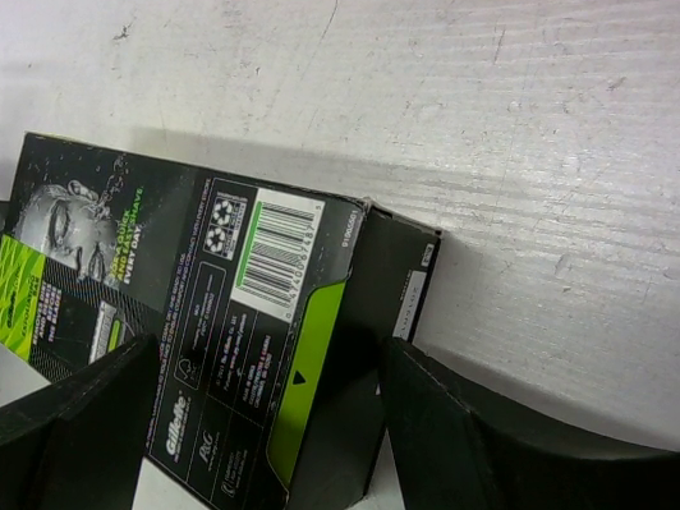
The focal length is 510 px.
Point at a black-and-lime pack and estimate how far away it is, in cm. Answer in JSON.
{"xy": [269, 286], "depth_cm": 13.3}
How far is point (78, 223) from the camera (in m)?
0.192
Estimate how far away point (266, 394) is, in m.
0.132
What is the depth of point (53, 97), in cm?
32.1
